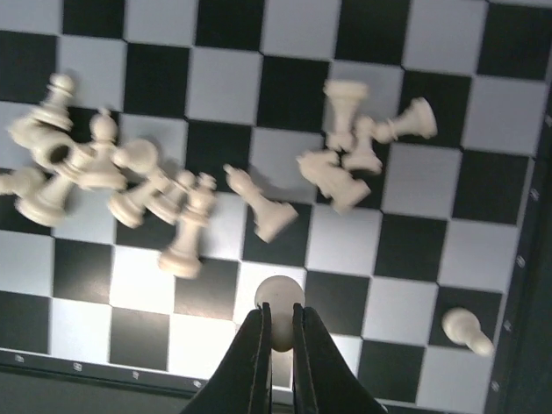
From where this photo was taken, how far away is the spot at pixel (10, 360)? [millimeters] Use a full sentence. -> The spot at pixel (10, 360) sits 177mm from the camera.
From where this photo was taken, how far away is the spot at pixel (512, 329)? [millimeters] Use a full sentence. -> The spot at pixel (512, 329) sits 165mm from the camera.
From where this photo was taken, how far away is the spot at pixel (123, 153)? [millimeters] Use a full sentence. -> The spot at pixel (123, 153) sits 139mm from the camera.
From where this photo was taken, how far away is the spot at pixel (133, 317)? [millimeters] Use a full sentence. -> The spot at pixel (133, 317) sits 171mm from the camera.
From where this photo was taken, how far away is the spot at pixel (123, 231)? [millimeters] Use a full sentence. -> The spot at pixel (123, 231) sits 166mm from the camera.
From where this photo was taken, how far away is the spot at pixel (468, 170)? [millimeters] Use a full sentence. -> The spot at pixel (468, 170) sits 156mm from the camera.
